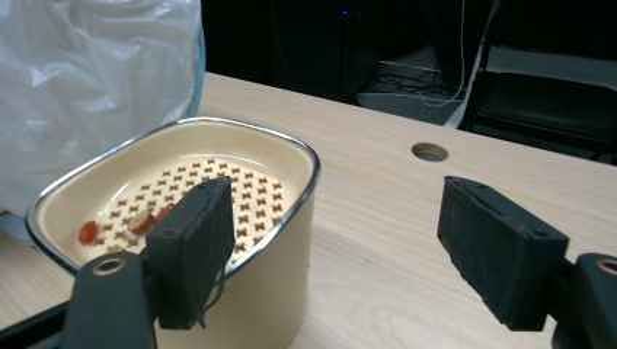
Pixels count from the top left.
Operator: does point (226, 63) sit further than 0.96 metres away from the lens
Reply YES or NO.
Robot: YES
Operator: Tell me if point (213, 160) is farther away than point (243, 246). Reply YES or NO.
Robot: YES
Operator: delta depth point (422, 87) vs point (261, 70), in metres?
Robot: 0.30
